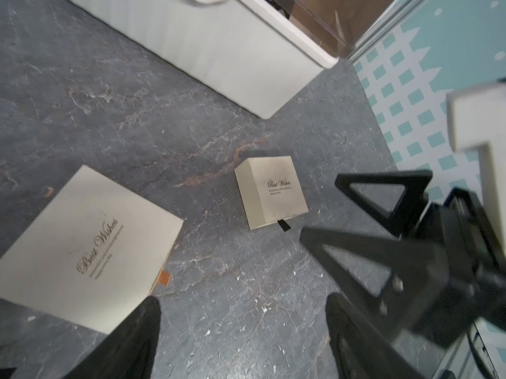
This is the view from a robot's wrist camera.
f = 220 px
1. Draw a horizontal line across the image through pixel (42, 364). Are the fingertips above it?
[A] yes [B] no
[A]
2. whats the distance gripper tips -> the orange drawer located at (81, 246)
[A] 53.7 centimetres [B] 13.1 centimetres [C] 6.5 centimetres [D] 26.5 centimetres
[B]
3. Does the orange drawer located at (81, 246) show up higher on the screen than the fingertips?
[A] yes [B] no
[A]
